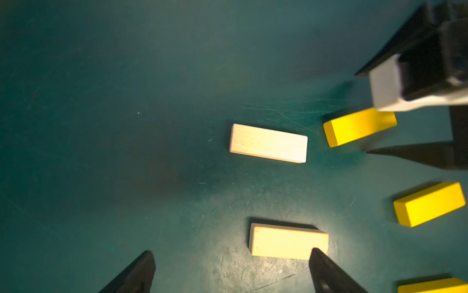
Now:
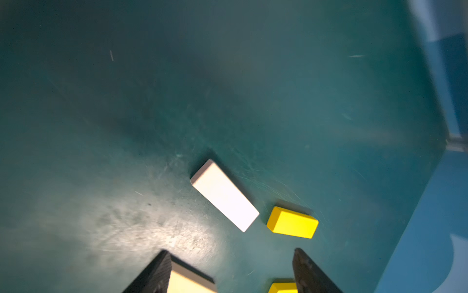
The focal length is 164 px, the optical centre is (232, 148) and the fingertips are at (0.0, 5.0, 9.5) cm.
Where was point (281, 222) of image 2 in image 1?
[338, 132]
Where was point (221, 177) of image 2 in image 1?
[251, 130]
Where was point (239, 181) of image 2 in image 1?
[269, 125]
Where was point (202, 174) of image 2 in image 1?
[231, 138]
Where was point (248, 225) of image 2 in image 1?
[305, 154]
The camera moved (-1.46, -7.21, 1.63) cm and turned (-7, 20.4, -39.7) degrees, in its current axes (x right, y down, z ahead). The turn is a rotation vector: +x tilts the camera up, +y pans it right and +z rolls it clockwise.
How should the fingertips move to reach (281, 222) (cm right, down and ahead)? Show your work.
Match in image 1: (338, 132)
Lens distortion: small, but non-square pixels can throw off triangulation
Depth ≈ 21.7 cm
Right of the camera ≈ 6.5 cm
Down from the camera ≈ 9.2 cm
Offset = (right, down, depth) − fingertips = (6.5, 9.2, 21.7) − (0.0, 5.0, 9.5) = (6.5, 4.2, 12.2) cm
Is that point where the fingertips would close? no
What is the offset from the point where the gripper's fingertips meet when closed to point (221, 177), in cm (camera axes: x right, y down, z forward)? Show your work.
Match in image 1: (251, 130)
Lens distortion: small
With the camera's turn undone = (251, 130) rotated by (7, -20.4, 39.7) degrees = (211, 107)
Shift in y = 107 − 177 = -70 px
Pixels from centre = 107 − 148 = -41 px
Depth = (focal length × move down − pixels from centre × move ahead) / shift = (164 × (-7.21) − (-41) × 1.63) / (-70) = (-1182.44 − (-66.83)) / (-70) = -1115.61 / (-70) = 15.9 cm
Right of the camera ≈ -1.1 cm
Down from the camera ≈ 2.6 cm
Offset = (right, down, depth) − fingertips = (-1.1, 2.6, 15.9) − (0.0, 5.0, 9.5) = (-1.1, -2.4, 6.4) cm
Is that point where the fingertips would close? no
